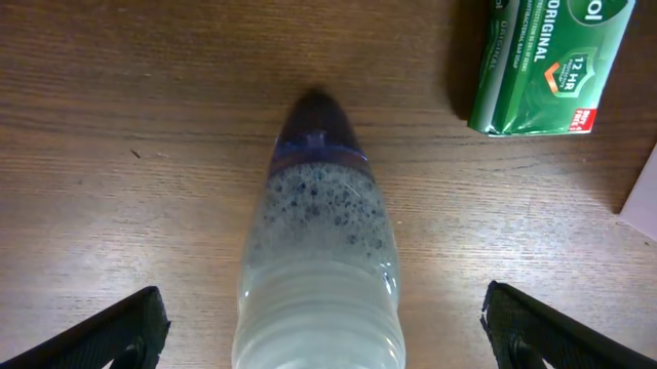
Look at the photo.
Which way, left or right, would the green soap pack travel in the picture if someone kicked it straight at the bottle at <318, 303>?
left
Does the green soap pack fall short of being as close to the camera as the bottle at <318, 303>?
yes
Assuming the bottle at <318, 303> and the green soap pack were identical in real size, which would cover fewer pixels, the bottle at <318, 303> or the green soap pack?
the green soap pack
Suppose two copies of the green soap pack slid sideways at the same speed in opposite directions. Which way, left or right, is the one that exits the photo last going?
left
